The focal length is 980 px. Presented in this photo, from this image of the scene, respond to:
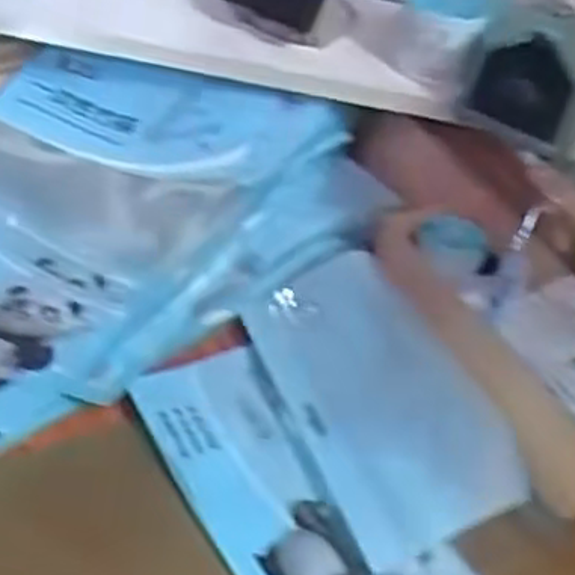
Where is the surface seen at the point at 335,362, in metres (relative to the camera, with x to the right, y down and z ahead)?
(0.029, 0.046, 0.623)

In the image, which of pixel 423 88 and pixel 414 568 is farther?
pixel 423 88

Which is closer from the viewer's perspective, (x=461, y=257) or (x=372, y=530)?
(x=372, y=530)

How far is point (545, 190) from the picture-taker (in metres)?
0.648

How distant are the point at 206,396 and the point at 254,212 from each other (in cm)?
14.1

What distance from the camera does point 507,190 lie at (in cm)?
70.7

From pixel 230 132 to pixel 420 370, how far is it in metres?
0.213

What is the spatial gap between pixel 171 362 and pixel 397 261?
6.46 inches

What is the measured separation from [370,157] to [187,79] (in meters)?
0.154

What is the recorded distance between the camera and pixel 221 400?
2.005ft

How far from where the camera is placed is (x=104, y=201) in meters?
0.677

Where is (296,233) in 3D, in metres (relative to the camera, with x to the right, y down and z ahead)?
(0.006, -0.038, 0.691)

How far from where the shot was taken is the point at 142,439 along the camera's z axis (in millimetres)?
576

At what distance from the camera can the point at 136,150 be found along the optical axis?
27.50 inches

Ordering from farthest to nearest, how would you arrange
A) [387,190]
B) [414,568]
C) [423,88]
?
[387,190] → [423,88] → [414,568]

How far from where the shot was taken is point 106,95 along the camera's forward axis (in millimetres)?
715

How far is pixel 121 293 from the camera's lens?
1.986ft

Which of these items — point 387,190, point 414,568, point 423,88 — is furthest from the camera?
point 387,190

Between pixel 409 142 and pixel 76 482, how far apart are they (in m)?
0.342

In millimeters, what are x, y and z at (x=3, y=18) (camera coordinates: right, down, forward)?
(-201, -191, 667)

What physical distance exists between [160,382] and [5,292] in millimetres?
112

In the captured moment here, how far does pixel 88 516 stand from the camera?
0.543 metres

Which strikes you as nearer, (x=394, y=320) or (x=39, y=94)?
(x=394, y=320)
